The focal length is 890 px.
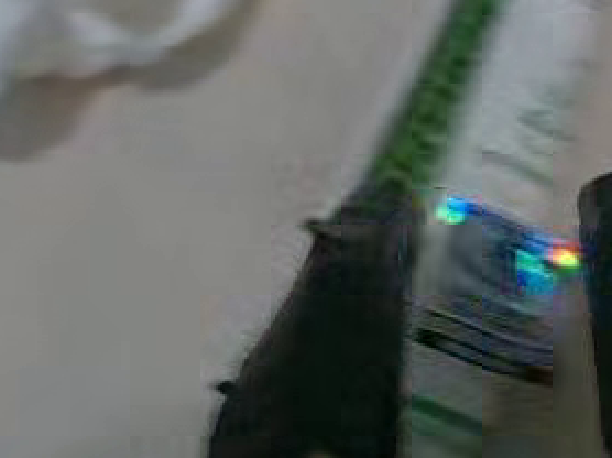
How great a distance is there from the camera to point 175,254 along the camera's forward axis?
144 mm

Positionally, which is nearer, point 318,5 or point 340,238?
point 340,238

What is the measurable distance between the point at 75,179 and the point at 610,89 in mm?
90

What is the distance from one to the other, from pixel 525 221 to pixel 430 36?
0.037m

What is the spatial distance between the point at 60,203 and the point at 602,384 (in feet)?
0.329

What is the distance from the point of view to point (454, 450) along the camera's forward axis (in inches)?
4.25

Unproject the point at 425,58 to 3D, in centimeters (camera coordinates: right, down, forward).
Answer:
(1.9, -2.7, 13.6)

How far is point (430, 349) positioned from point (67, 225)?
0.070m

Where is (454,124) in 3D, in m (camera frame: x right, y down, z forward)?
(0.022, -0.015, 0.129)

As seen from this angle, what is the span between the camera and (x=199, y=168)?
5.95 inches

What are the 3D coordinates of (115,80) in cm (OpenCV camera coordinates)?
(-3.4, -2.7, 16.4)

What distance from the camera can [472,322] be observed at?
0.112m

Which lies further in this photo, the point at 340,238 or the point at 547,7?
the point at 547,7

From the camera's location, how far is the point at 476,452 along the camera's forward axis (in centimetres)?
10.8

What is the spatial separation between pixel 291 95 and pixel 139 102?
0.028 meters

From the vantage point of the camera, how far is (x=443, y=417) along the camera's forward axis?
0.109m

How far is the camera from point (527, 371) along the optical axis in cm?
11.2

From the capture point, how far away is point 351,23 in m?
0.152

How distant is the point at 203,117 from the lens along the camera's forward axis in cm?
15.5

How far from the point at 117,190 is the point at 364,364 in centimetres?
8.9
